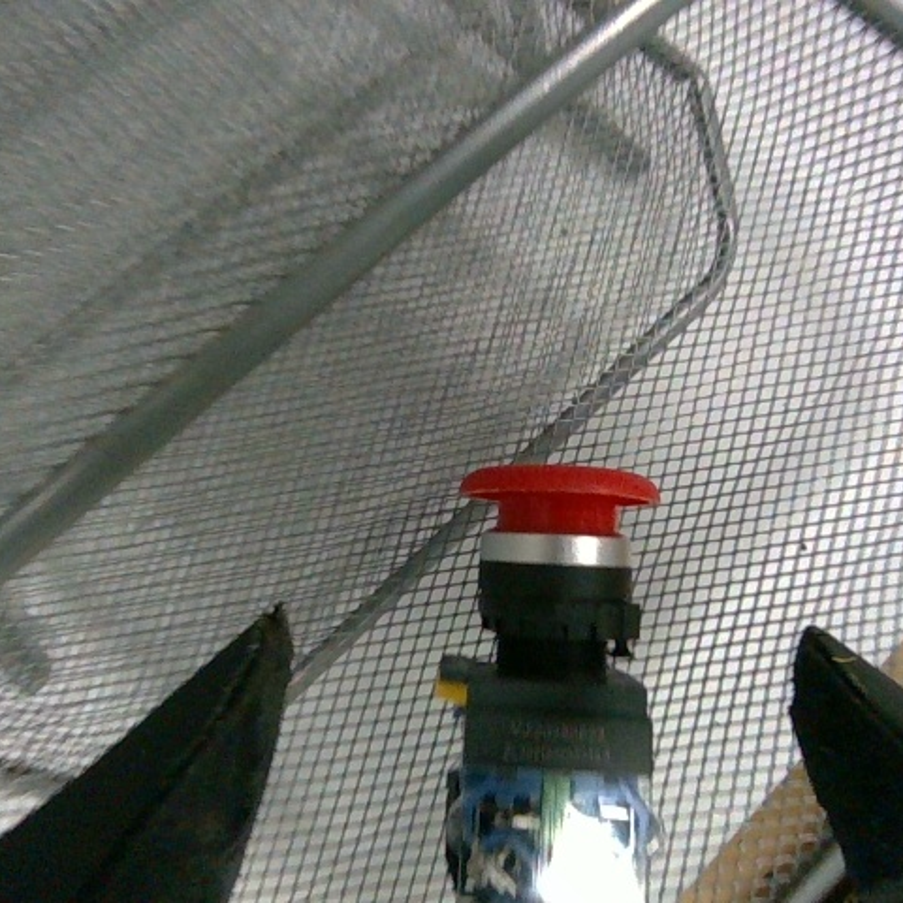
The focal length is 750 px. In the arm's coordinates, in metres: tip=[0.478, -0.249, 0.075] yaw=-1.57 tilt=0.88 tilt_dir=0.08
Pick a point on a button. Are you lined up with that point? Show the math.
Button: at (555, 642)
Spot straight below the gripper: (526, 643)
Offset right in the image: about 0.005 m
Offset up in the image: about 0.000 m
Image right, in the arm's axes = (cos(yaw), sin(yaw)) = (cos(-1.57), sin(-1.57)) = (0.001, -1.000)
Image up, in the arm's axes = (-sin(yaw), cos(yaw)) = (1.000, 0.001)
Move = offset right * image right + offset up * image up = 0.005 * (0.001, -1.000) + 0.000 * (1.000, 0.001) = (0.000, -0.005) m
Goal = tip + move = (0.478, -0.249) + (0.000, -0.005) = (0.478, -0.254) m
Distance to move = sqrt(0.000^2 + (-0.005)^2) = 0.005 m
Lined up (within 0.02 m)? 0.005 < 0.02, so yes
